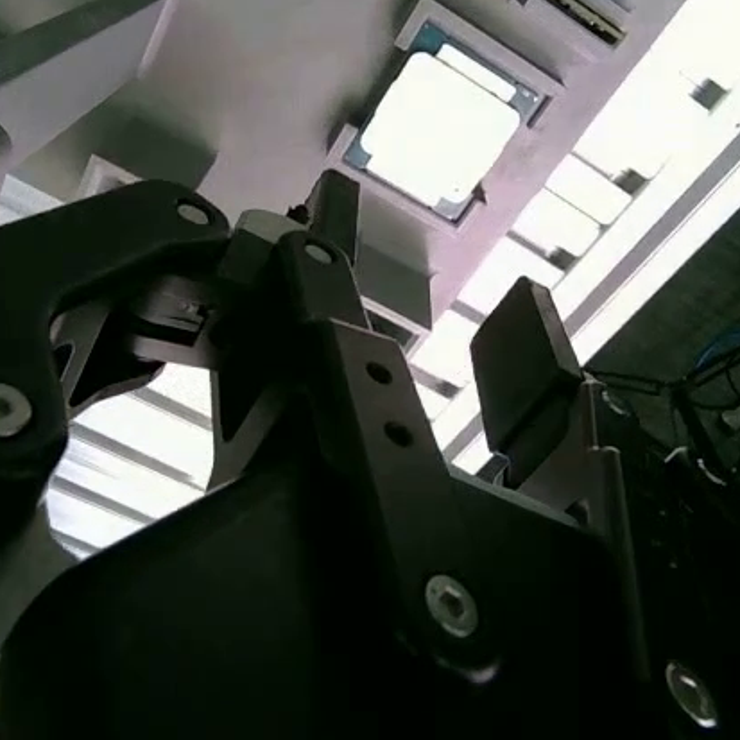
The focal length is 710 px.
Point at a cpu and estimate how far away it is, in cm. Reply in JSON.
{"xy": [436, 128], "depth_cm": 23.6}
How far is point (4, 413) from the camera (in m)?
0.068
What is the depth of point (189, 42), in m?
0.239
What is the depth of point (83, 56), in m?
0.174
